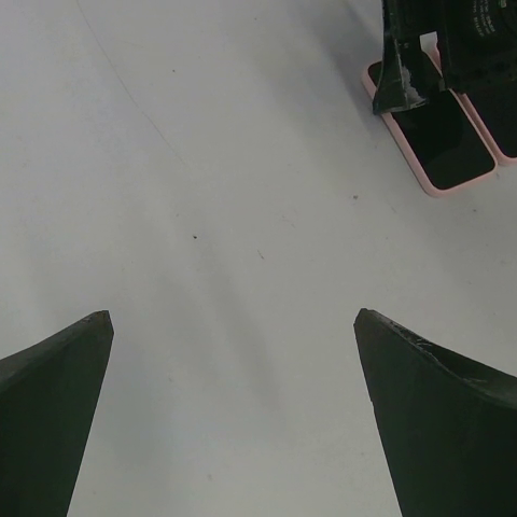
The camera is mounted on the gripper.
Relative to the pink case at <393, 128>, the gripper is on the left.
Side of the phone at <439, 140> the gripper is on (as seen in the image): left
